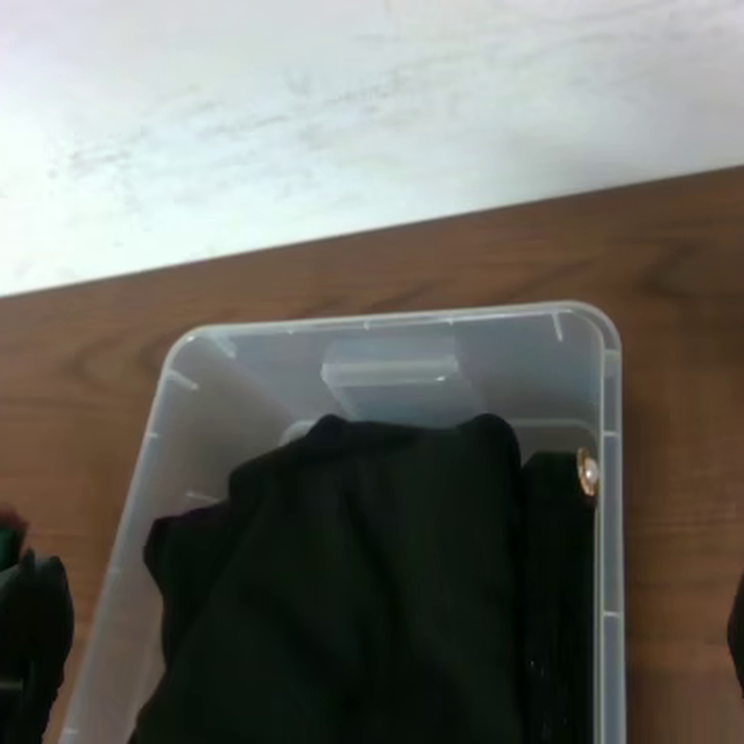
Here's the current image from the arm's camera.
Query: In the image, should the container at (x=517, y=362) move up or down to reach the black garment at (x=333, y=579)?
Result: down
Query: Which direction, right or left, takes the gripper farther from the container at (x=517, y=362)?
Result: left
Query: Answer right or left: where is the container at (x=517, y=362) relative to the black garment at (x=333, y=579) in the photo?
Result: right
